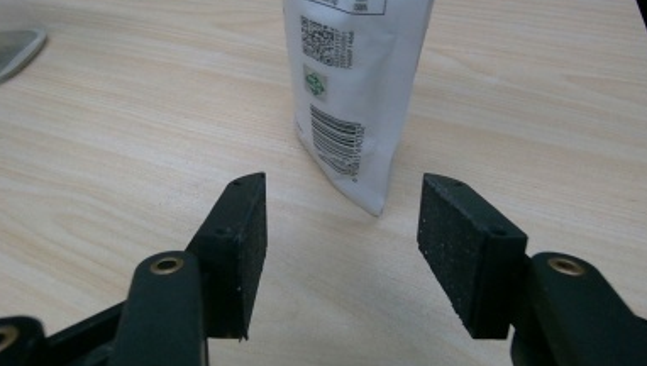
Find the distance between the pouch seen at column 356, row 77 and the camera. (in inches) No need to be exact.
About 5 in.
What's the camera's distance to the point at column 73, row 295, in inches? No need to be exact.
About 6 in.
What's the extra depth of the point at column 258, row 17 beyond the point at column 310, row 344, in inches? No need to be exact.
About 6 in.
Is the point at column 353, row 194 or the point at column 422, row 299 the nearer one?
The point at column 422, row 299.
